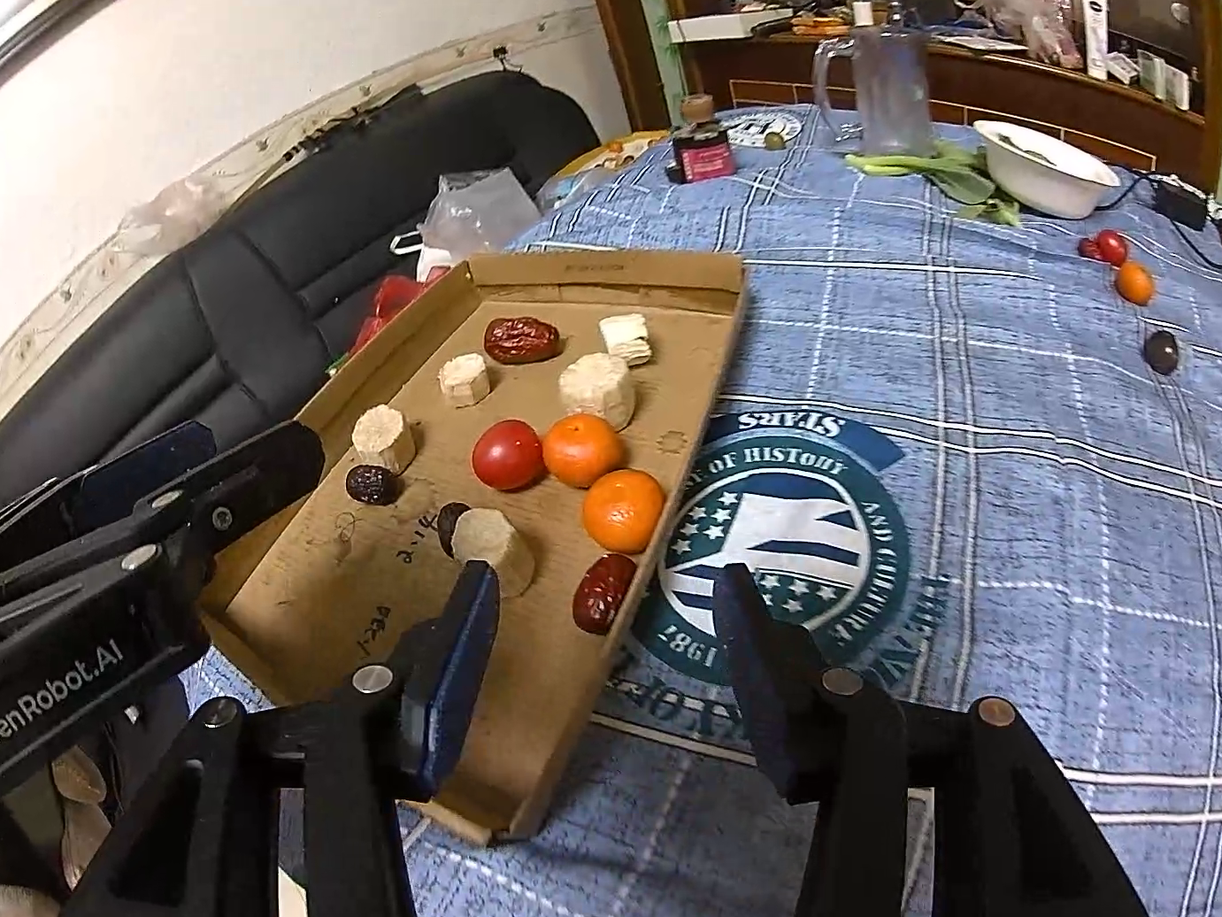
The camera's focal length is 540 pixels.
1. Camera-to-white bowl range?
312 millimetres
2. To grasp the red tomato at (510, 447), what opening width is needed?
32 millimetres
